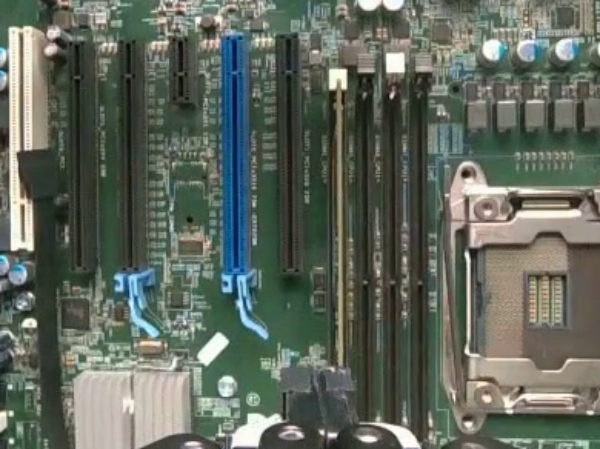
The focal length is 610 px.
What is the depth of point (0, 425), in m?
0.242
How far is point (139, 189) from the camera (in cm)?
23.6
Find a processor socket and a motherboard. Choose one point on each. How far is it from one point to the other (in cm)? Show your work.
Processor socket: at (548, 265), depth ≈ 22.4 cm
Motherboard: at (354, 149), depth ≈ 23.1 cm
Offset in the image plane ≈ 8.3 cm
Depth offset = 23.1 − 22.4 = 0.7 cm
Distance = √(offset in the image plane² + depth offset²) = √(8.3² + 0.7²) = 8.3 cm
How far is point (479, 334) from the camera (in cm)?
22.6
